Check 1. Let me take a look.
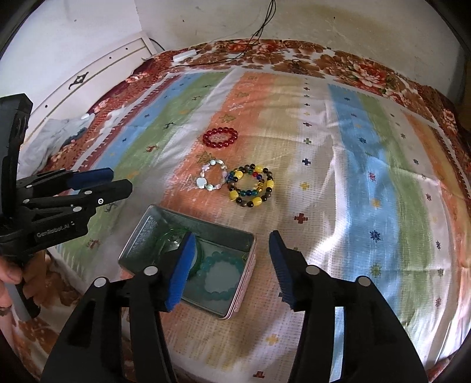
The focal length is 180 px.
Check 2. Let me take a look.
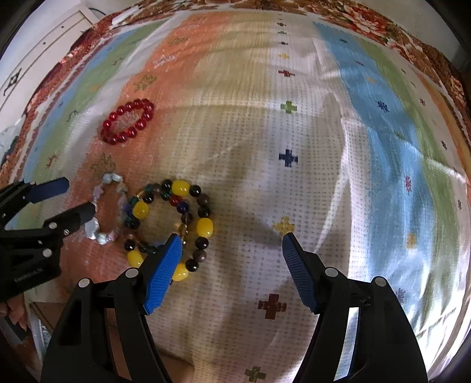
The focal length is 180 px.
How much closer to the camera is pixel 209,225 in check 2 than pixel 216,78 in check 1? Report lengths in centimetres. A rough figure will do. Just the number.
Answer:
45
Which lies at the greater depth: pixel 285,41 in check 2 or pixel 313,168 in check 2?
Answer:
pixel 285,41 in check 2
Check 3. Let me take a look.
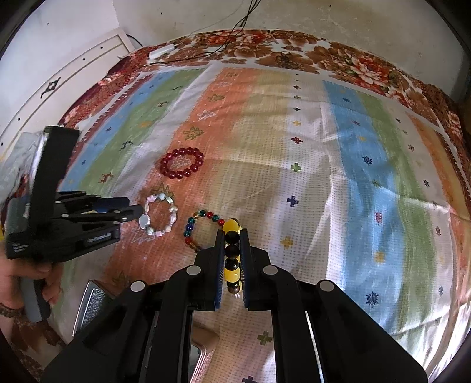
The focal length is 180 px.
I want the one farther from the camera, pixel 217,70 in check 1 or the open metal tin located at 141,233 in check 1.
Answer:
pixel 217,70 in check 1
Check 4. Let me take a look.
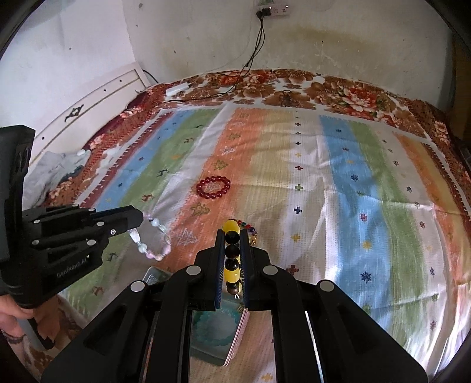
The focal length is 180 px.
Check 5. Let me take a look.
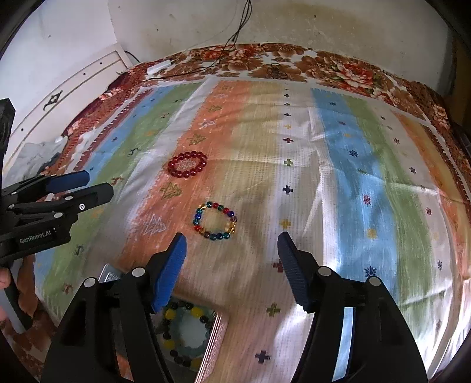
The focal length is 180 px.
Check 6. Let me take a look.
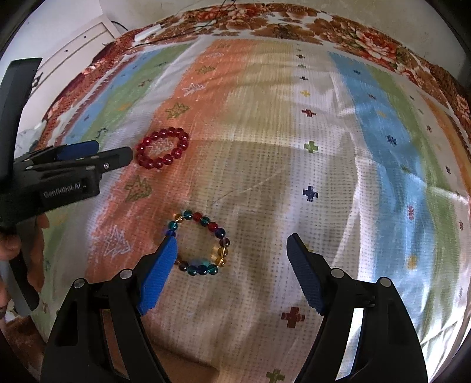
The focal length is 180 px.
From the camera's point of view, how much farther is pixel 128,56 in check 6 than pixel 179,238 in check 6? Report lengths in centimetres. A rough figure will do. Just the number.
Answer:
29
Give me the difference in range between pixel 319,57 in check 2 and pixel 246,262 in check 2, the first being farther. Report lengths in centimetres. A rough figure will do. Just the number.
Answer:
8
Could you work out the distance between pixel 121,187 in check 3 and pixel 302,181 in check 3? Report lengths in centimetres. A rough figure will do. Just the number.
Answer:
29
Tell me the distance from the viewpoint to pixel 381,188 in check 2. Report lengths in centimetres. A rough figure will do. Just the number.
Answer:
12
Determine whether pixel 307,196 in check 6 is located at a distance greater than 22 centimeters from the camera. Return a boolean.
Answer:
False
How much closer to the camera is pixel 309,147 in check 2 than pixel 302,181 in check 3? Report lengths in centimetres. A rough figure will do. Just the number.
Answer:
10
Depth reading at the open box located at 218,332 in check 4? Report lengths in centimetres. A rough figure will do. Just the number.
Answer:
20
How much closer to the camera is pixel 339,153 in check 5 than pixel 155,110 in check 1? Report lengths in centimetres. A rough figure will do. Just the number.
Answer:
19
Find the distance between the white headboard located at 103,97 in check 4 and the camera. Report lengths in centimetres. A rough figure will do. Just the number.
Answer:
76
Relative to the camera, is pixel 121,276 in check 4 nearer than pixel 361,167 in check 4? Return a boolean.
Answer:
True
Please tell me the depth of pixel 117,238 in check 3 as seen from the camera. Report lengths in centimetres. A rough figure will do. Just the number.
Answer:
13
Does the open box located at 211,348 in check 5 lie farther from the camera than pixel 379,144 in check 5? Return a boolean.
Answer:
False
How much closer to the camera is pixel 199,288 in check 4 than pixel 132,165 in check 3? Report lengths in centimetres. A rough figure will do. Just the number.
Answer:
22
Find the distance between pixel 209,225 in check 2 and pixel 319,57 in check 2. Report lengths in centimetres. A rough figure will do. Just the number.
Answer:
28
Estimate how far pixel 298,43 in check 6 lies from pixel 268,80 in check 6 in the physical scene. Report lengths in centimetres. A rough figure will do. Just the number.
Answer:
27
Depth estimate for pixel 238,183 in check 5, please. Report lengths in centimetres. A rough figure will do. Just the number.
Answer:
29
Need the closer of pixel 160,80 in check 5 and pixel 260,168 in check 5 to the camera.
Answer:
pixel 260,168 in check 5
